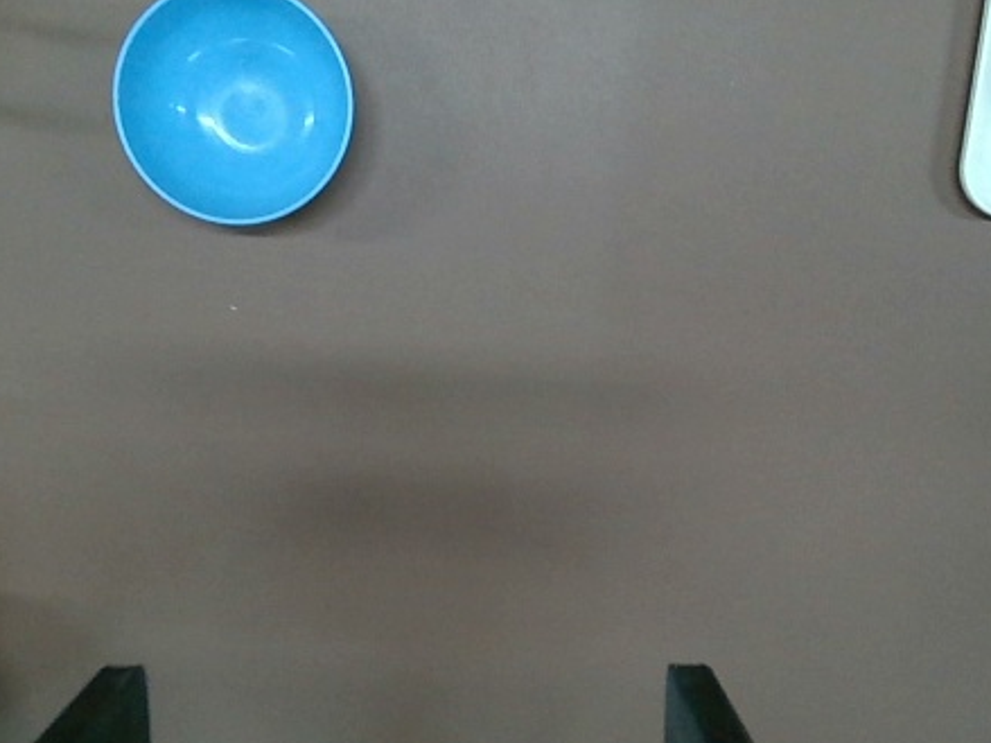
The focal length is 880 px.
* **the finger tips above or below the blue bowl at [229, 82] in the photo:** Below
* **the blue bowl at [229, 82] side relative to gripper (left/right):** Left
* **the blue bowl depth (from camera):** 53 centimetres
